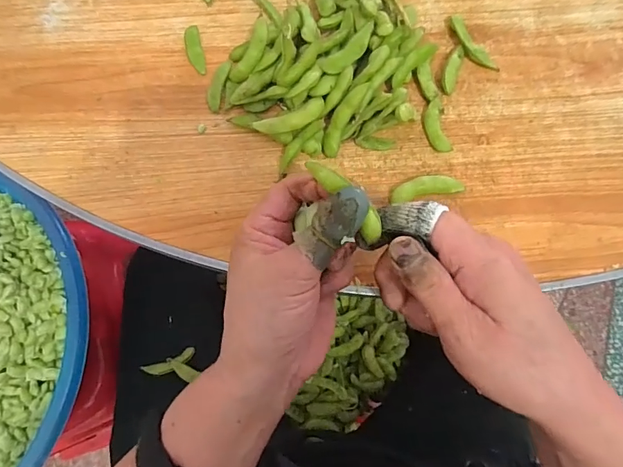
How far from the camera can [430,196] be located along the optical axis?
32.2cm

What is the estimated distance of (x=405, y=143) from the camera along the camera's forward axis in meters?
0.327

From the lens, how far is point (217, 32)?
33.6 cm

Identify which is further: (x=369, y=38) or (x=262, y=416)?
(x=369, y=38)

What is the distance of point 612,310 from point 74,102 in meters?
1.171

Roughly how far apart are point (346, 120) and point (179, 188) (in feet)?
0.434

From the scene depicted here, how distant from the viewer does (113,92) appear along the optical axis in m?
0.318

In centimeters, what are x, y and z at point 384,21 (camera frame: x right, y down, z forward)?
(5.4, -16.2, 31.7)

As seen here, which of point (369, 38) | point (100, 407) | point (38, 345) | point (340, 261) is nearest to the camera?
point (340, 261)

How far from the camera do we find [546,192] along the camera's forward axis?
32.8 centimetres

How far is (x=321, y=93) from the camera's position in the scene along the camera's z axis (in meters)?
0.308

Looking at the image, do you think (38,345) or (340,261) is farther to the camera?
(38,345)

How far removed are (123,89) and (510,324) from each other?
0.310 metres

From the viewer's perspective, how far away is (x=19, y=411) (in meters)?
0.393

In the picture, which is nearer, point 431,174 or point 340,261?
point 340,261

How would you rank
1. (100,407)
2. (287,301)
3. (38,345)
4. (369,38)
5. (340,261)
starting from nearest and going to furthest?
(287,301)
(340,261)
(369,38)
(38,345)
(100,407)

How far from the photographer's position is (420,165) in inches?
12.80

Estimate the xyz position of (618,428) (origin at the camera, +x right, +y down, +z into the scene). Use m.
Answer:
(0.145, 0.092, 0.220)

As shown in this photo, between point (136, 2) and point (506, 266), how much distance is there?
13.58 inches

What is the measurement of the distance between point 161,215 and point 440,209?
0.619ft

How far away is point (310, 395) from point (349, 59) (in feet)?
1.199

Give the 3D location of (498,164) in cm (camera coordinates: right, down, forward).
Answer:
(13.9, -5.3, 32.9)

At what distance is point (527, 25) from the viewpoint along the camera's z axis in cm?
35.7
